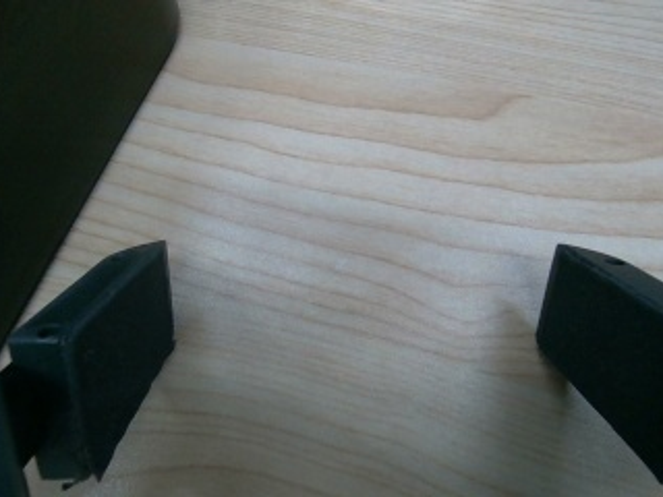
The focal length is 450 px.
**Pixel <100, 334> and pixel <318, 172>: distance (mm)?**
About 73 mm

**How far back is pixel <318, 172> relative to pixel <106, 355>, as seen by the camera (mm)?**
About 56 mm

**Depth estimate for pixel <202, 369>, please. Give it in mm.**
About 96 mm

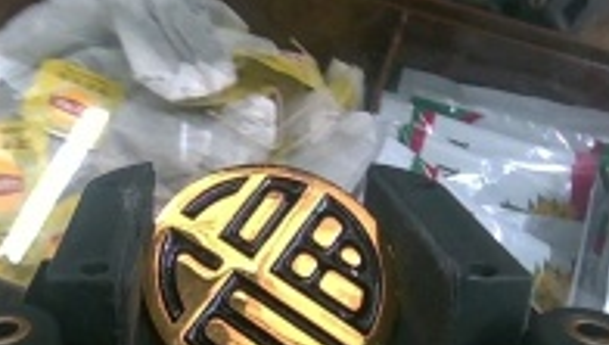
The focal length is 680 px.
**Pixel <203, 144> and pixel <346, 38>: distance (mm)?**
About 71 mm

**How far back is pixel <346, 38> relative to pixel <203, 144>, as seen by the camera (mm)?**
About 47 mm

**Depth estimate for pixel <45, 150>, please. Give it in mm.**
About 185 mm

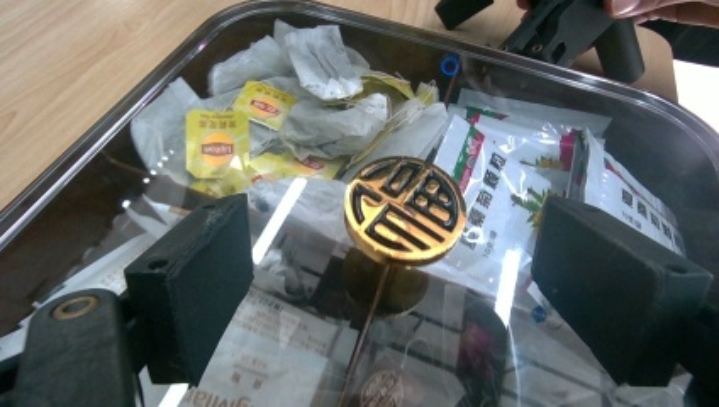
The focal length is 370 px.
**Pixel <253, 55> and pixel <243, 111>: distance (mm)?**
About 41 mm

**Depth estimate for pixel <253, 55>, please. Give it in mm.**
About 200 mm

